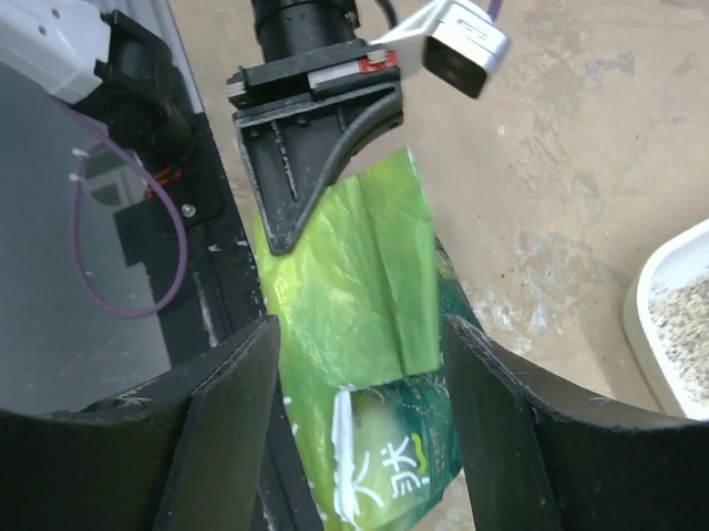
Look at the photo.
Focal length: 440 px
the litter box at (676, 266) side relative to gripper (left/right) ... right
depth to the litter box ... 41 cm
